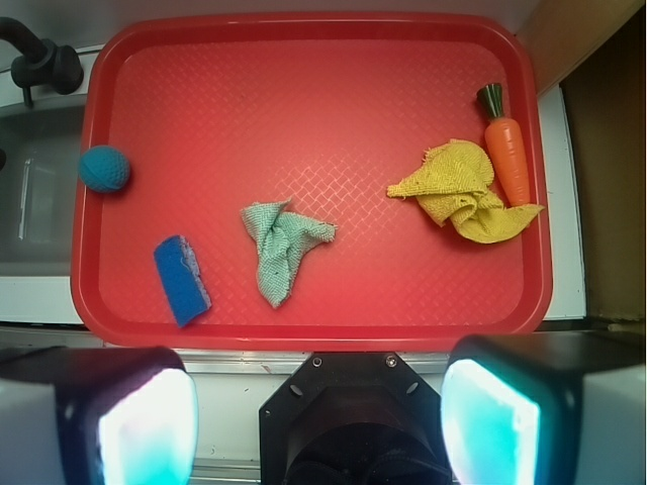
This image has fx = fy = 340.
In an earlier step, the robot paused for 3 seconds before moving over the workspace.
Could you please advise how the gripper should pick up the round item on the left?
Please close the gripper gently around its middle, so that it doesn't roll away.
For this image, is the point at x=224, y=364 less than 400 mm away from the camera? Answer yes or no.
yes
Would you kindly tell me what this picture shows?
It shows a view from above of a red tray beside a sink, with a few small items such as cloths, a ball and a carrot on it.
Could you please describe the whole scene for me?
A red tray holds a blue textured ball, a blue sponge-like block, a crumpled pale green cloth, a crumpled yellow cloth and a toy-like carrot. There is a grey sink with a dark tap to the left of the tray. Parts of the gripper, with glowing bluish-white areas, are visible along the bottom.
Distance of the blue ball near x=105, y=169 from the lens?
289 mm
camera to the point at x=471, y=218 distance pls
288 mm
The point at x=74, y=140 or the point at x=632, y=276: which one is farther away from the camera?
the point at x=74, y=140
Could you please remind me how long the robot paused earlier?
It paused for 3 seconds.
